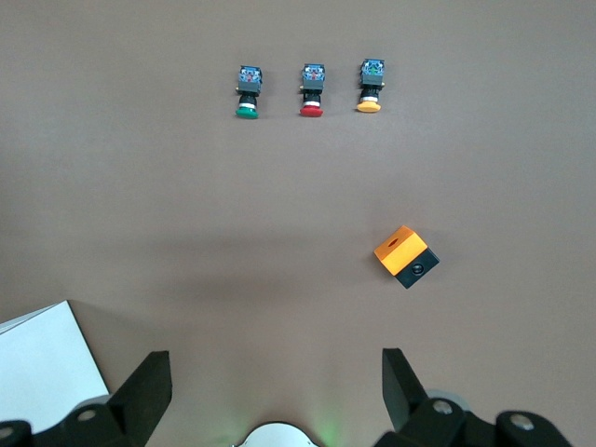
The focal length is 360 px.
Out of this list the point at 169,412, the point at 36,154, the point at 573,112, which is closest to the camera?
the point at 573,112

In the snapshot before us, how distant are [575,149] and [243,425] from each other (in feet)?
2.625

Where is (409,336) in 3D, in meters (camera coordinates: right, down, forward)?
(0.205, 0.211, 0.677)

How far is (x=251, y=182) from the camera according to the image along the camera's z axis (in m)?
0.642

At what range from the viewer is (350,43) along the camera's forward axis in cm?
60.0

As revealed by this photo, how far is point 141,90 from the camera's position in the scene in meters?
0.624

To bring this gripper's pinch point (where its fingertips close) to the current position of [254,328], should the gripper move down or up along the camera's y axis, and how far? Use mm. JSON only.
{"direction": "down", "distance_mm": 137}

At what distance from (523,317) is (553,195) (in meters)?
0.229

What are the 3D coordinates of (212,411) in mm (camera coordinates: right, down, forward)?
(-175, 373, 717)

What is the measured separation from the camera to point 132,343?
699mm

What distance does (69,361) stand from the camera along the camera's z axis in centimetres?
63.7

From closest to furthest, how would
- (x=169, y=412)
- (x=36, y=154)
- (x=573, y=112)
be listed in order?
1. (x=573, y=112)
2. (x=36, y=154)
3. (x=169, y=412)

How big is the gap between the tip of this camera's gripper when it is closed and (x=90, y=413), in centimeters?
7.8

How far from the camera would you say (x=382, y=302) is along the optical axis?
668 mm

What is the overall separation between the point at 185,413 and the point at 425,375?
48.0 centimetres

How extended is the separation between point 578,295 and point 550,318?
6.3cm

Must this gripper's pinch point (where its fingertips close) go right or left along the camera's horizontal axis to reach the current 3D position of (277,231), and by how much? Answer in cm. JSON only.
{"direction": "left", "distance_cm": 3.1}

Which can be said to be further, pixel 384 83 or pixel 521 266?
pixel 521 266

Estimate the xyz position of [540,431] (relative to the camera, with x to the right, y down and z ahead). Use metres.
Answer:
(0.062, 0.053, 0.092)

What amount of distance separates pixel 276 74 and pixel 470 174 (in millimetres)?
378

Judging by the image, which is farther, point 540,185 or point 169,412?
point 169,412

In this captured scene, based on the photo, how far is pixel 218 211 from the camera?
0.652 meters

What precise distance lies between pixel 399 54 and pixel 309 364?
582 mm

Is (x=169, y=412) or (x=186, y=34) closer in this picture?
(x=186, y=34)

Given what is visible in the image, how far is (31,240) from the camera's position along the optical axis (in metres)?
0.672

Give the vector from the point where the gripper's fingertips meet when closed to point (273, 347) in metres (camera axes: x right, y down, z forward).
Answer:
(-0.041, 0.176, 0.526)

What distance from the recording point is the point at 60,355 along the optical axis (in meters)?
0.621
